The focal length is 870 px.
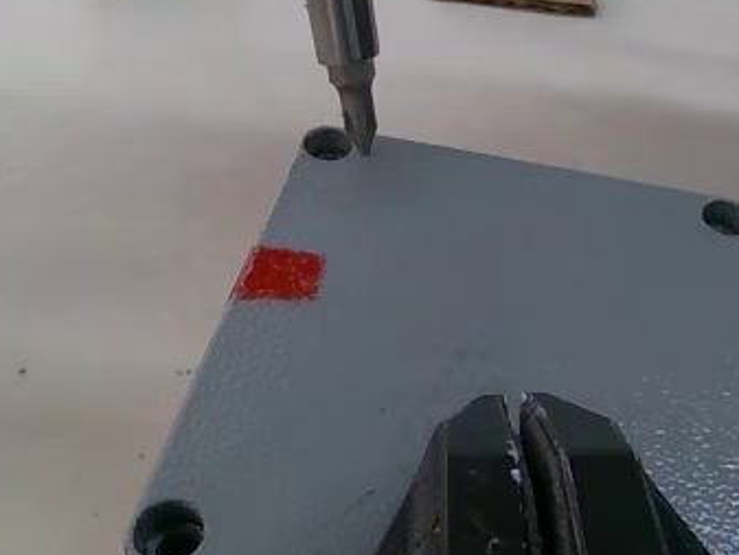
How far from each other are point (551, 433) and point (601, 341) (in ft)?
0.092

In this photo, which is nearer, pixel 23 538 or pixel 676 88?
pixel 23 538

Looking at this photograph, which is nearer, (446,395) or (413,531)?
(413,531)

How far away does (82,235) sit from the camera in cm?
19.7

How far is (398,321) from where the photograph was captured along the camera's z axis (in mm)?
115

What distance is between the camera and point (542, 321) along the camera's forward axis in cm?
11.3

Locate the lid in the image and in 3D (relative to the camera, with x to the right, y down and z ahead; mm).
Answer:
[498,303], at (18, 4, 117)

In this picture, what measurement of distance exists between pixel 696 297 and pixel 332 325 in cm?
5.0

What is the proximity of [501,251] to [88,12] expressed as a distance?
0.584ft

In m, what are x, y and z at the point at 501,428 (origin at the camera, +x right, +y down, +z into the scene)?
(0.014, 0.016, 0.089)

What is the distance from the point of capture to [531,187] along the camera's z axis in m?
0.132

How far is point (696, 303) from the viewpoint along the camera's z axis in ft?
0.378

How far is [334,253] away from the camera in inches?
4.83

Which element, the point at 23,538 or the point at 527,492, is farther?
the point at 23,538

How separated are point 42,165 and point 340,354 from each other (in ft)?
0.427

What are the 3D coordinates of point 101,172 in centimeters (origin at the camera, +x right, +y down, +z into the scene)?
(-6.3, -2.4, 21.2)

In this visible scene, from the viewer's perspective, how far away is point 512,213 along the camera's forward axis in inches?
5.05

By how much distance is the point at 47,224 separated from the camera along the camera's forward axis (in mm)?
200
